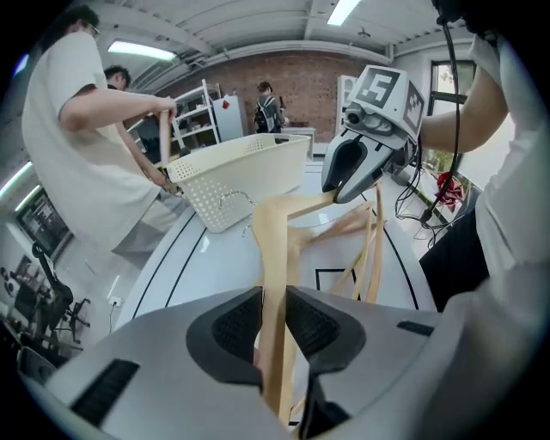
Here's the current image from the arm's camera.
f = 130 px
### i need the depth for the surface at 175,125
2212 mm.

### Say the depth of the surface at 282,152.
278 mm from the camera.

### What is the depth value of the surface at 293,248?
Estimated at 220 mm.

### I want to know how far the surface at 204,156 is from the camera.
Estimated at 376 mm.

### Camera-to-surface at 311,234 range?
It's roughly 251 mm from the lens.

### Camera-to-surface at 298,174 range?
Approximately 369 mm.

